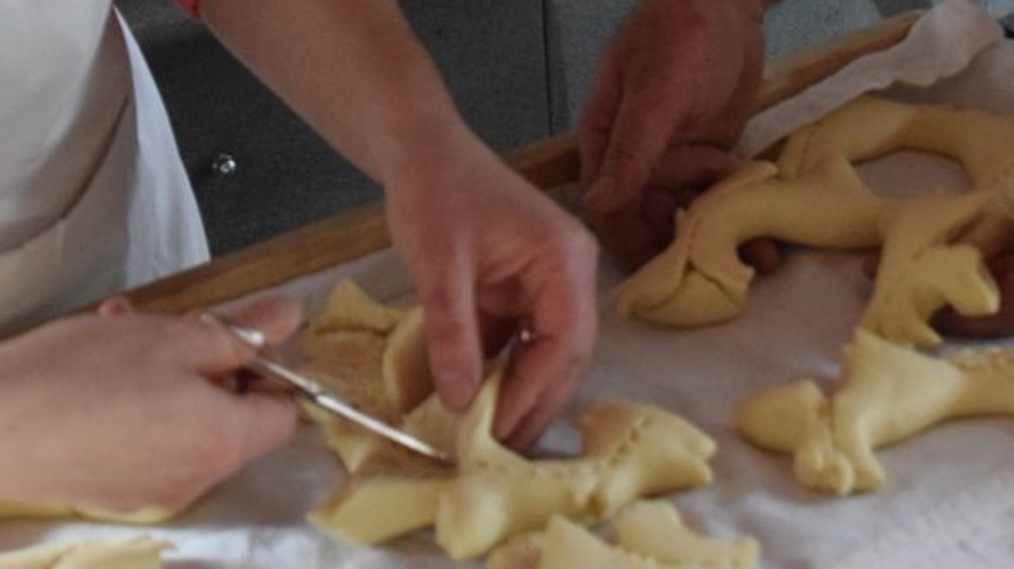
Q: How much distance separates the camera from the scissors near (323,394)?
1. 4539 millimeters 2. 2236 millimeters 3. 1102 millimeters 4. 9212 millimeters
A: 3
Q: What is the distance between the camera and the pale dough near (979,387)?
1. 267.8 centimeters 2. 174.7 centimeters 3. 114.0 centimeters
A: 3
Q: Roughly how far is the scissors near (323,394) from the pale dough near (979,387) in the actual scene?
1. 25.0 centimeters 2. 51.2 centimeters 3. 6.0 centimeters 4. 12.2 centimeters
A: 1
